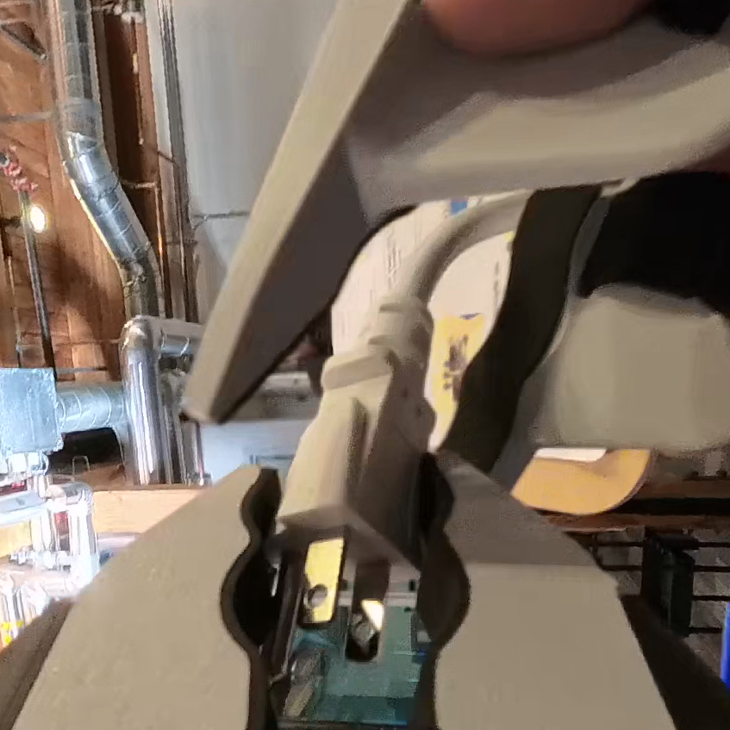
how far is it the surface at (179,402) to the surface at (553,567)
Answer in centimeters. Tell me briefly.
About 356.3 cm, straight-line.
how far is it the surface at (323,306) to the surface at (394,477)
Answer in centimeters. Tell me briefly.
About 3.0 cm, straight-line.
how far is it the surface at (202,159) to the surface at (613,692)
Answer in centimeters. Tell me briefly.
About 525.4 cm, straight-line.
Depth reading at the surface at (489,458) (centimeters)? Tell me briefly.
Its depth is about 15.3 cm.
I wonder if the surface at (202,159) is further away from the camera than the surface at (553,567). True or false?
true
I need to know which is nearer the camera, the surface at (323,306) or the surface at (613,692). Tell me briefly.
That's the surface at (613,692).
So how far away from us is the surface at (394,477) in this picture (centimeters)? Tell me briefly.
I'd say 11.4 cm.
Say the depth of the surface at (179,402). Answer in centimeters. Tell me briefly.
351.8 cm from the camera.
